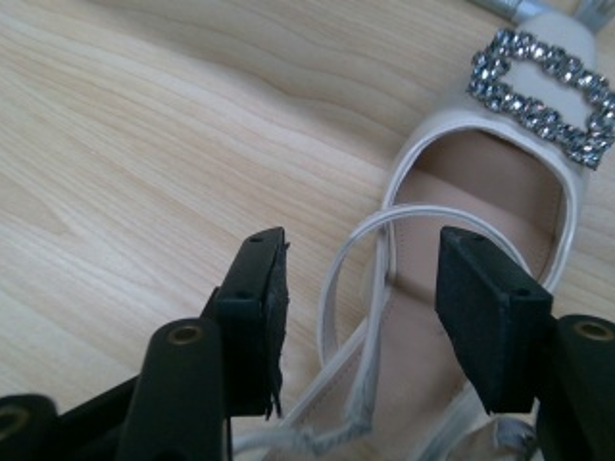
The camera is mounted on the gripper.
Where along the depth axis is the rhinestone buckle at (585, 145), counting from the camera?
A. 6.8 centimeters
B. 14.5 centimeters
B
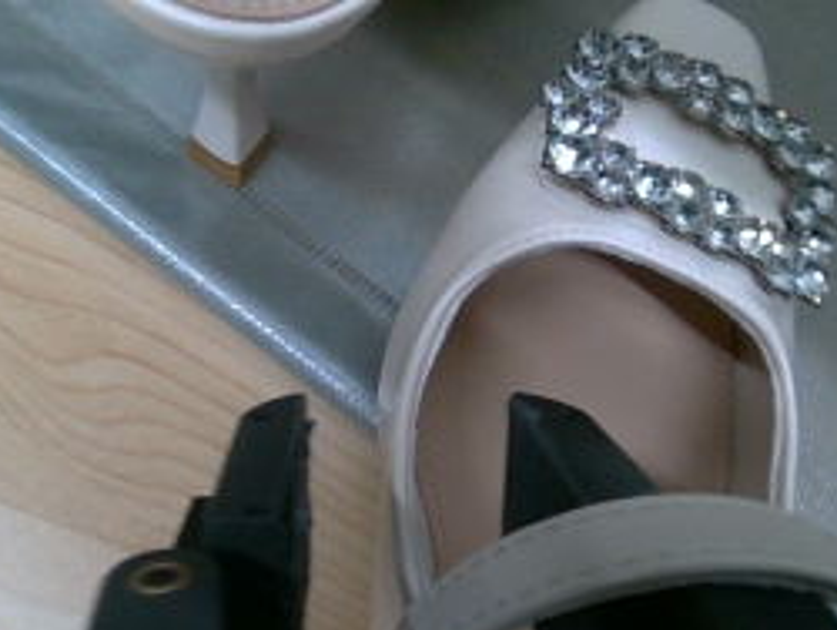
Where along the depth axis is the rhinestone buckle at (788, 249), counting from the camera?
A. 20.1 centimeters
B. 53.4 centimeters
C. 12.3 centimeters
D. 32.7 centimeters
C
